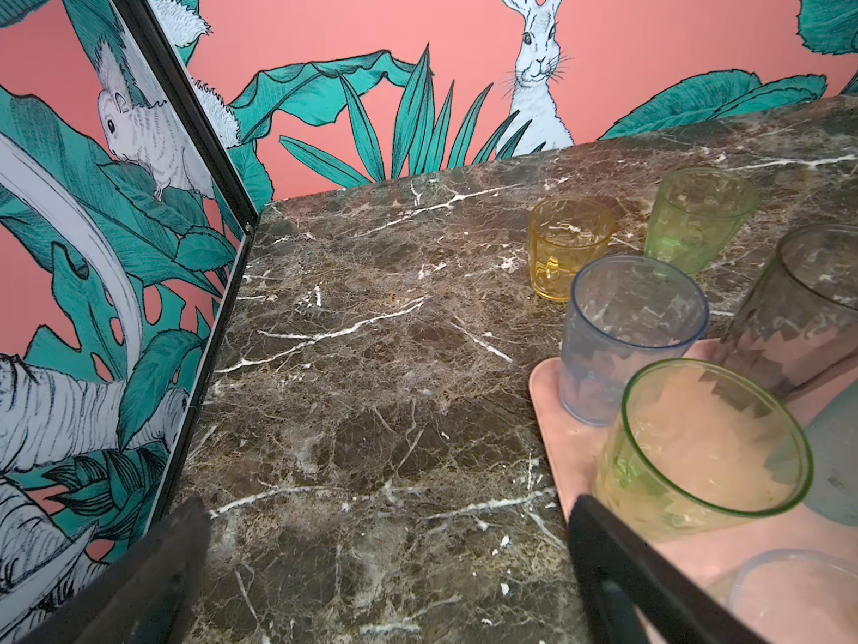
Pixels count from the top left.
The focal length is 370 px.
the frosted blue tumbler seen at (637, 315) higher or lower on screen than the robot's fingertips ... higher
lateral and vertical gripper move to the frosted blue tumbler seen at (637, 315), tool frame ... 20.7 cm right, 5.2 cm down
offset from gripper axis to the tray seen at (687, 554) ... 23.1 cm right, 19.3 cm down
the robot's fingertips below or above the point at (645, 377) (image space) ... below
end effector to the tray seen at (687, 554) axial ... 10.6 cm
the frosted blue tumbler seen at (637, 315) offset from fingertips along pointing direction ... 19.8 cm
